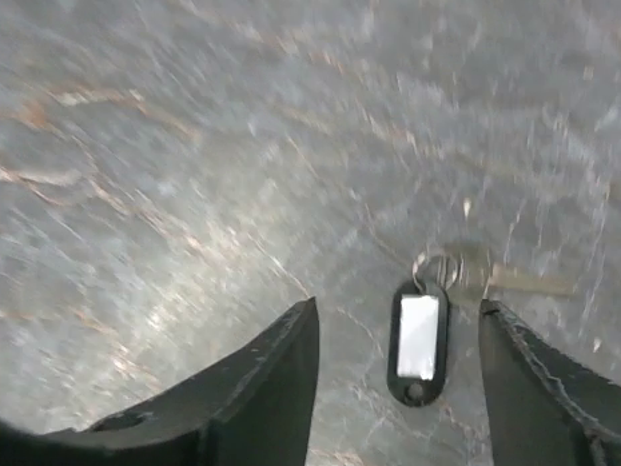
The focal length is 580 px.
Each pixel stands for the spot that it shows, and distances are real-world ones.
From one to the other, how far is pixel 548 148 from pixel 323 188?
9.1cm

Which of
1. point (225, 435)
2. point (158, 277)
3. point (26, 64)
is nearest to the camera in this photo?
point (225, 435)

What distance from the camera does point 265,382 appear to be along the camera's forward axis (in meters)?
0.094

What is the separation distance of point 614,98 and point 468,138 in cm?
6.2

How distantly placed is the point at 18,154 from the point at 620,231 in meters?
0.243

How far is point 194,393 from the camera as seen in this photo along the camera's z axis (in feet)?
0.297

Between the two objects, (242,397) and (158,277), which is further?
(158,277)

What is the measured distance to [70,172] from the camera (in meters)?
0.250

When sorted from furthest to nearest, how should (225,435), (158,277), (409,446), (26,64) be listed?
(26,64), (158,277), (409,446), (225,435)

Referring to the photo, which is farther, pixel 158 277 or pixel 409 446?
pixel 158 277

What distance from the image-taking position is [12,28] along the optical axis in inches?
10.38

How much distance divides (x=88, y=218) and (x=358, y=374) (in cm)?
12.4

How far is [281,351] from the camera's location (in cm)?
10.8

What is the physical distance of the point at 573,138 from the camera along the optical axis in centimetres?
21.7

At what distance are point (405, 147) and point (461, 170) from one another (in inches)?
0.95

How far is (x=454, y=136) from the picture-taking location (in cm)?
22.6

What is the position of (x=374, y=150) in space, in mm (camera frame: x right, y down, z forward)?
(26, -33, 230)

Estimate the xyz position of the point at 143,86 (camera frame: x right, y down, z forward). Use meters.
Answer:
(-0.066, -0.060, 0.250)

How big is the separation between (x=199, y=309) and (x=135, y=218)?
0.045 metres

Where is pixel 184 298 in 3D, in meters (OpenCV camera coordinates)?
(-0.047, 0.026, 0.235)

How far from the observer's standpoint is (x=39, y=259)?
247 mm

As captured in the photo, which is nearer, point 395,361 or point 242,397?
point 242,397

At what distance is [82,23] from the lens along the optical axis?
0.849 feet
